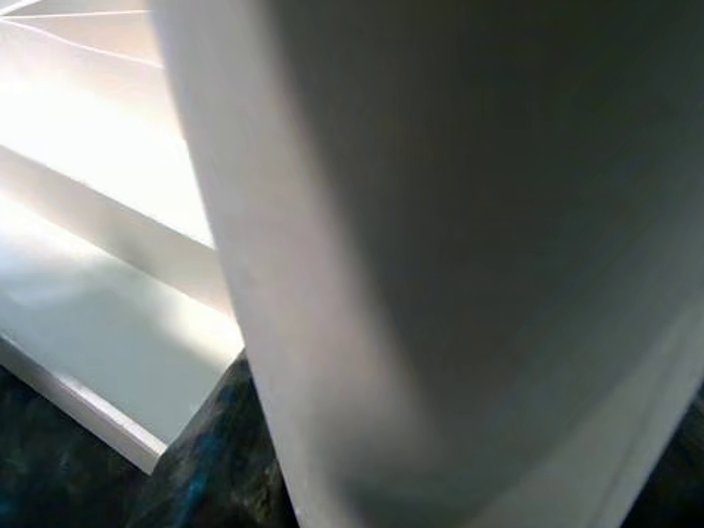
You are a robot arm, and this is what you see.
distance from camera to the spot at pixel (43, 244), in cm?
I'd say 18.2 centimeters.
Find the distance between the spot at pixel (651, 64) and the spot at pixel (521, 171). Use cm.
I get 1.1 centimeters.
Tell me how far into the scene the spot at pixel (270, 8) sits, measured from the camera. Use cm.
The spot at pixel (270, 8) sits about 4.1 centimeters away.
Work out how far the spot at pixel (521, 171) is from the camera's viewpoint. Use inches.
That's 1.7 inches.
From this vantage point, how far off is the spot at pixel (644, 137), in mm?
Depth: 41 millimeters.
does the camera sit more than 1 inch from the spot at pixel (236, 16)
yes
